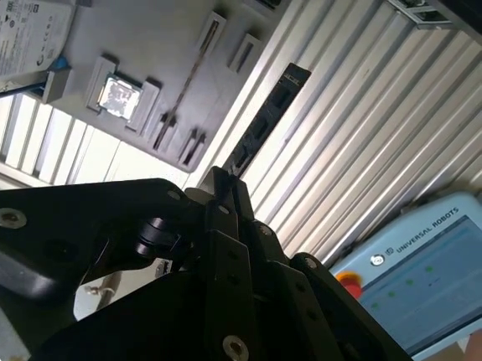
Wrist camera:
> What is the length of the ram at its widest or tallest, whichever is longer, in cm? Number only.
5.3
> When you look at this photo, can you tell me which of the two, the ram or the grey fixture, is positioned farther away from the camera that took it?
grey fixture
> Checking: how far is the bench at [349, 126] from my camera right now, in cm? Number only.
36.0
